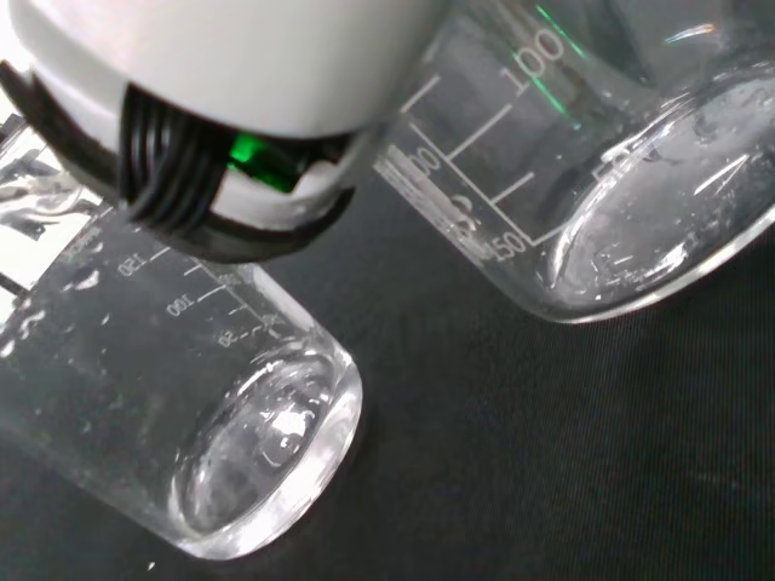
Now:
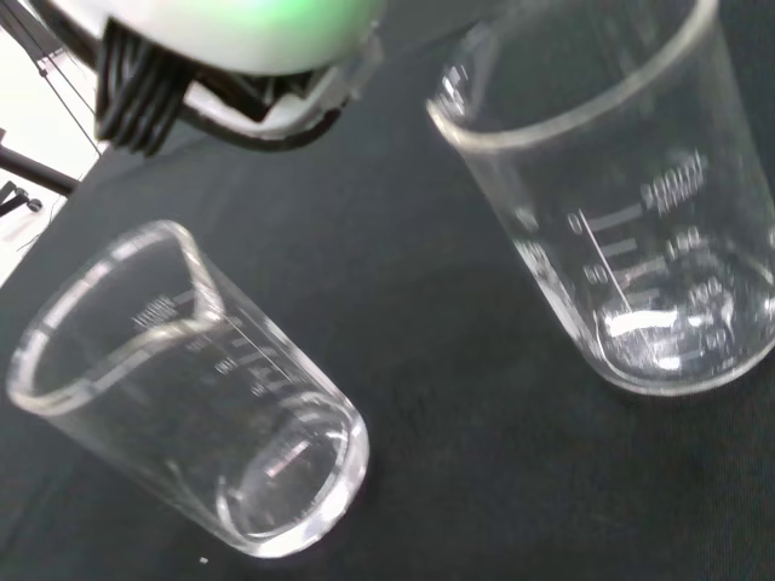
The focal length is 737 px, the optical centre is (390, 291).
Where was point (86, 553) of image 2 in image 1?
[35, 562]
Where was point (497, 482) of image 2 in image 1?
[529, 434]
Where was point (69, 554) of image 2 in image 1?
[19, 564]
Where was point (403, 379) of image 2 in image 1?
[409, 315]
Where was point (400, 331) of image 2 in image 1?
[409, 259]
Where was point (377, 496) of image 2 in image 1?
[365, 468]
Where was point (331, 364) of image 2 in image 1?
[325, 311]
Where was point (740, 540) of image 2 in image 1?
out of view
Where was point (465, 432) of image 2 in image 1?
[486, 371]
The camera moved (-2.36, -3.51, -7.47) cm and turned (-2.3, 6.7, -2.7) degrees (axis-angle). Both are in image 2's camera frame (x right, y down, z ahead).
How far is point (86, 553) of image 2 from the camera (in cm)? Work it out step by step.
Match in image 1: (35, 562)
Lens distortion: small
Without the rotation = (35, 562) rotated by (2.3, -6.7, 2.7) degrees = (-85, 526)
Parallax in x = -85 - 86 = -171 px
Pixels from centre = -85 - 390 = -475 px
Depth = (focal length * move right - pixels from centre * move ahead) / parallax = (737 * (-2.36) - (-475) * (-7.47)) / (-171) = (-1739.32 - 3548.25) / (-171) = -5287.57 / (-171) = 30.9 cm
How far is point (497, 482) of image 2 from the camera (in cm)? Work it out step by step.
Match in image 1: (529, 434)
Lens distortion: small
Without the rotation = (529, 434) rotated by (2.3, -6.7, 2.7) degrees = (435, 406)
Parallax in y = 406 - 482 = -76 px
Pixels from centre = 406 - 291 = 115 px
Depth = (focal length * move down - pixels from centre * move ahead) / parallax = (737 * (-3.51) - 115 * (-7.47)) / (-76) = (-2586.87 - (-859.05)) / (-76) = -1727.82 / (-76) = 22.7 cm
